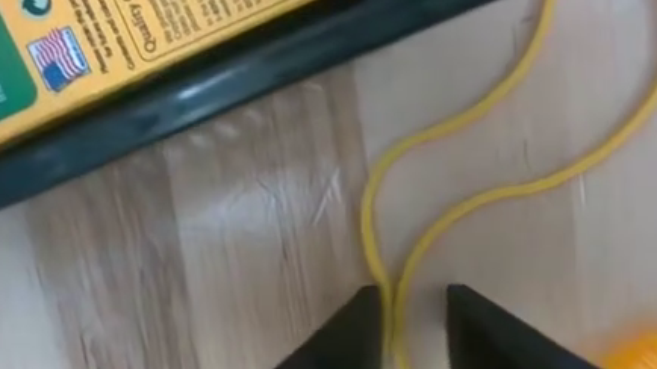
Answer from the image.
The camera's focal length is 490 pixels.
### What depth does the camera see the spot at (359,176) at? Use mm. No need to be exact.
roughly 101 mm

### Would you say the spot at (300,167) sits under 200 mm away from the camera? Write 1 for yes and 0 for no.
1

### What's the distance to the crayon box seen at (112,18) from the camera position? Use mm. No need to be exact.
roughly 90 mm

